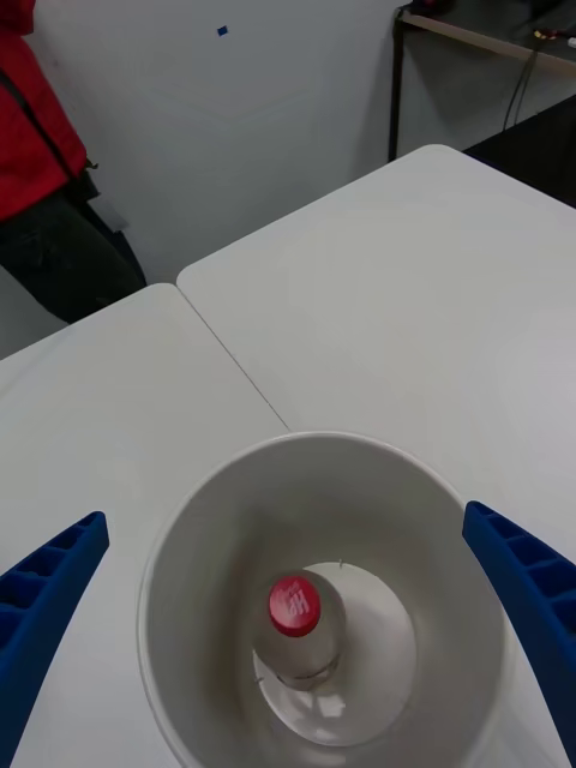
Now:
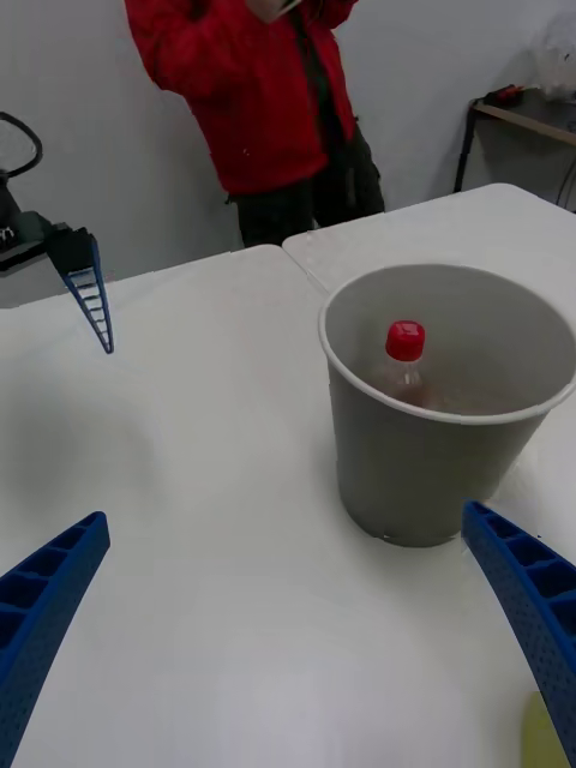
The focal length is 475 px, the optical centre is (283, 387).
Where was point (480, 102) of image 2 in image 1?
[406, 11]
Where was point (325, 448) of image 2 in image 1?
hidden
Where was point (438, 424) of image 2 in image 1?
out of view
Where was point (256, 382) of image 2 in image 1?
[153, 509]
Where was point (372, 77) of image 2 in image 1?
[272, 5]
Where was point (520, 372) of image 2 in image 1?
[442, 567]
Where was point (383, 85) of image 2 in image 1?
[287, 13]
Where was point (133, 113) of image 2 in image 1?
out of view
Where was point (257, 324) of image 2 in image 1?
[151, 416]
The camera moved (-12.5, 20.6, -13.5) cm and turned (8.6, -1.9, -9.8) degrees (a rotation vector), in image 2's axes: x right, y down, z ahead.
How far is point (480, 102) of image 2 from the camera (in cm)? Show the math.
Same point in image 1: (406, 11)
Lens distortion: too large to triangulate
Estimated depth ≈ 180.9 cm
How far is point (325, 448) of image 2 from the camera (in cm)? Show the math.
Same point in image 1: hidden, so can't triangulate
Estimated depth ≈ 58.0 cm
